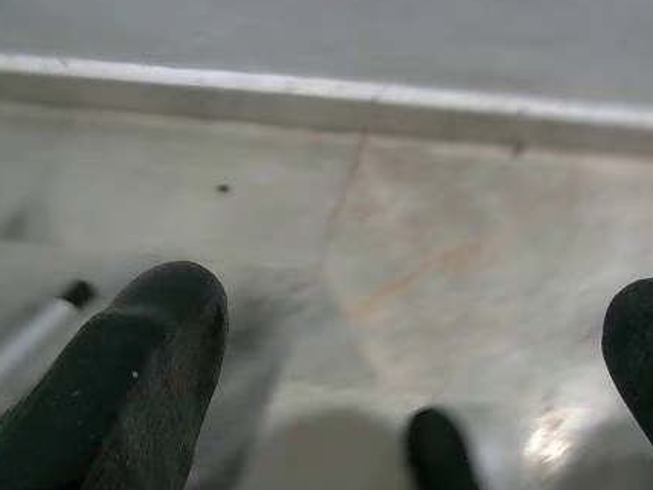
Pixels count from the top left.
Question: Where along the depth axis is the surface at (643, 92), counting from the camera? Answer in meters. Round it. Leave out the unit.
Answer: 0.57

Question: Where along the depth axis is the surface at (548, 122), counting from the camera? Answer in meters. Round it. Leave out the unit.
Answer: 0.63

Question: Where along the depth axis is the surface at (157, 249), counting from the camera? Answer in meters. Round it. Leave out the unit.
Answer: 0.78

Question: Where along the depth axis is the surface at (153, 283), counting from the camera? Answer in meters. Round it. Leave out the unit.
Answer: 0.09

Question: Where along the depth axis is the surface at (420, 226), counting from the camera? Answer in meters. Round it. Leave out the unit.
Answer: 0.70

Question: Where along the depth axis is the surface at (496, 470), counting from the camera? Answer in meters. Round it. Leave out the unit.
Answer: 0.62

